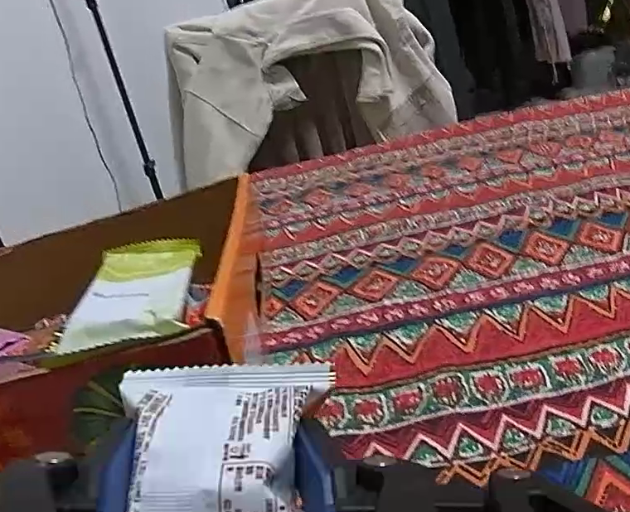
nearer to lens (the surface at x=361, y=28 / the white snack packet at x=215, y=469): white snack packet at x=215, y=469
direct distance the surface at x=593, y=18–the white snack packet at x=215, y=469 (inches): 146
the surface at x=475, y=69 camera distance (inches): 121
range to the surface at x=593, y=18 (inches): 123
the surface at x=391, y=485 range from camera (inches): 3
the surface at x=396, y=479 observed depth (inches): 4
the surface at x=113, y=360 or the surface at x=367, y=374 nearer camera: surface at x=113, y=360
